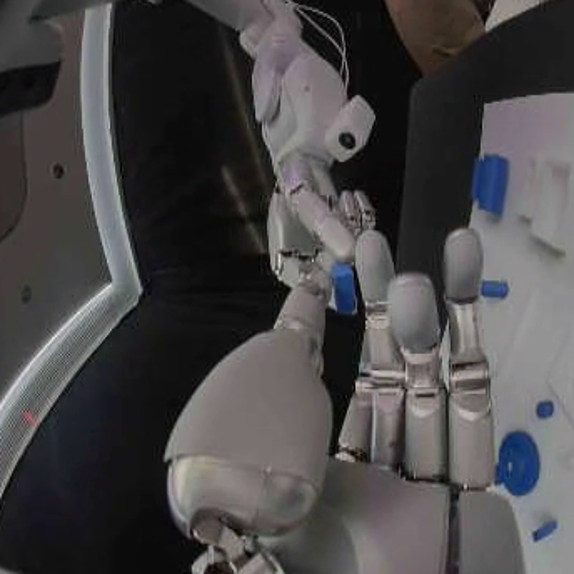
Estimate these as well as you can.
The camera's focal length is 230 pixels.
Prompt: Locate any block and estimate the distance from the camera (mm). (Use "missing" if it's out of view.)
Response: [493, 181], 181mm

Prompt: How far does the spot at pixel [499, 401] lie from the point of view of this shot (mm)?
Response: 169mm

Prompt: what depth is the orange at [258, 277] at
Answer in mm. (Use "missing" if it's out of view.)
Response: missing

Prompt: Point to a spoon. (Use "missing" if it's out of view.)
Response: missing

